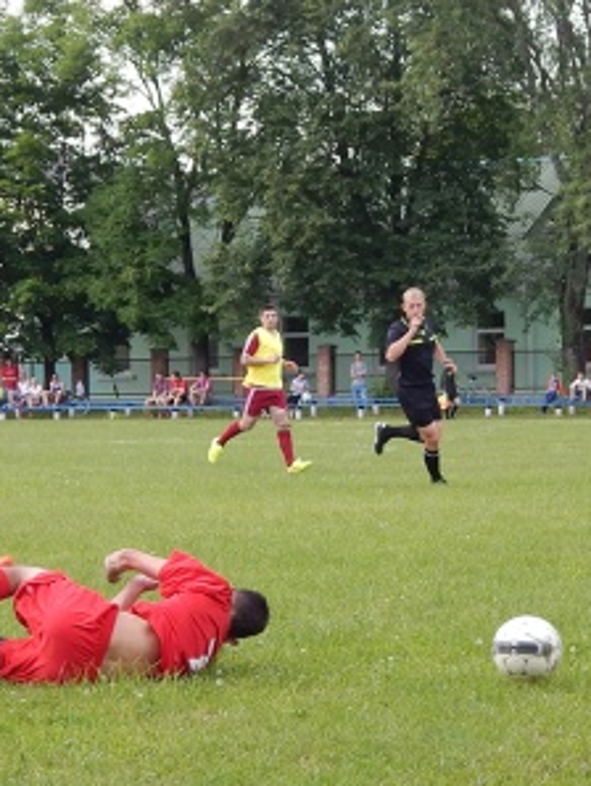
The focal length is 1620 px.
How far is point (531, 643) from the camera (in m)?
6.941
